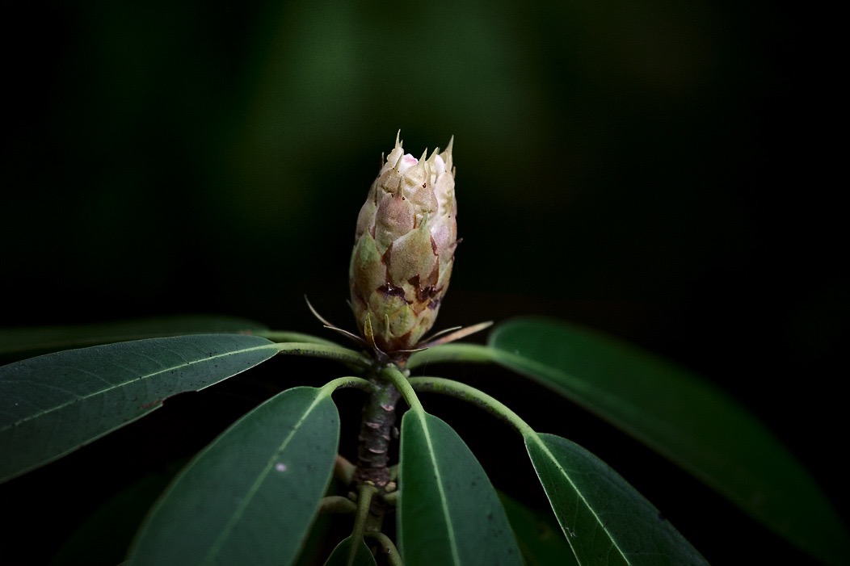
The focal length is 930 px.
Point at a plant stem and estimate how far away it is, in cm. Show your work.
Pixel: (376, 434)
Endpoints: (370, 482), (385, 380)
Size in the image = √((385 - 370)² + (482 - 380)²) = 103 px
Real size ≈ 2.4 cm
Depth = focal length × real size / size in the image = 930 × 2.4 / 103 = 21.7 cm
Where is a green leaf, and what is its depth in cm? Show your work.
Pixel: (603, 509)
Endpoints: (525, 445), (707, 563)
Size in the image = √((707 - 525)² + (563 - 445)²) = 217 px
Real size ≈ 4.5 cm
Depth = focal length × real size / size in the image = 930 × 4.5 / 217 = 19.3 cm
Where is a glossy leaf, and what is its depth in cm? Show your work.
Pixel: (248, 488)
Endpoints: (132, 564), (337, 413)
Size in the image = √((337 - 132)² + (564 - 413)²) = 255 px
Real size ≈ 4.4 cm
Depth = focal length × real size / size in the image = 930 × 4.4 / 255 = 16.0 cm
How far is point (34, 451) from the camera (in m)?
0.162
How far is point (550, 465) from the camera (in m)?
0.197
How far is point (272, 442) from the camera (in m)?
0.169
